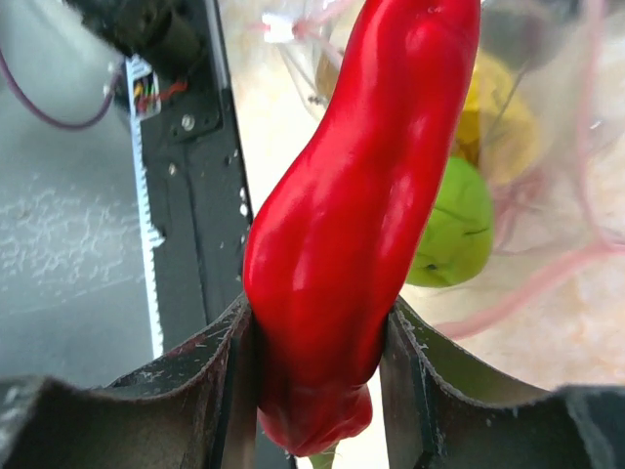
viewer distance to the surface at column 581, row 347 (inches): 12.2
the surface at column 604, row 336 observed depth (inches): 12.0
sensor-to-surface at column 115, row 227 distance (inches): 19.0
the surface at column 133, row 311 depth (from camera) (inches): 17.8
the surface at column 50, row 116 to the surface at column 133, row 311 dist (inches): 11.5
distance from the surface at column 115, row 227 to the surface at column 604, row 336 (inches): 19.0
